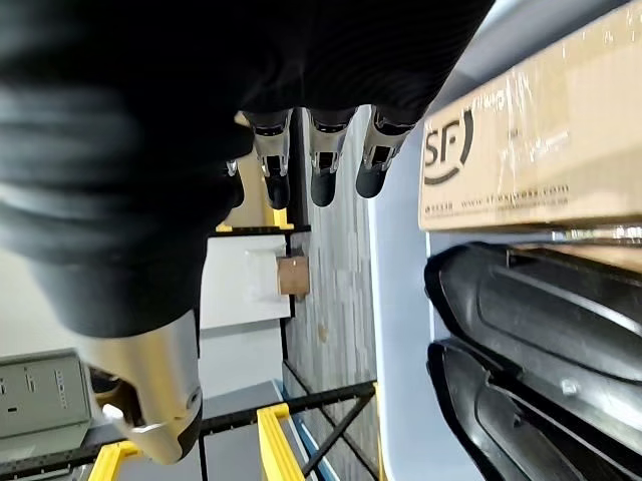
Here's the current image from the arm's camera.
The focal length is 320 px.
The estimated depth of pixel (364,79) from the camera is 7.5 centimetres.
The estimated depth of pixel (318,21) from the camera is 5.8 centimetres.
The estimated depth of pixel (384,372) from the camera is 43.9 centimetres.
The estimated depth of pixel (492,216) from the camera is 28.1 centimetres.
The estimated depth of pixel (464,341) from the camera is 37.2 centimetres.
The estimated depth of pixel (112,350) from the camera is 6.0 centimetres.
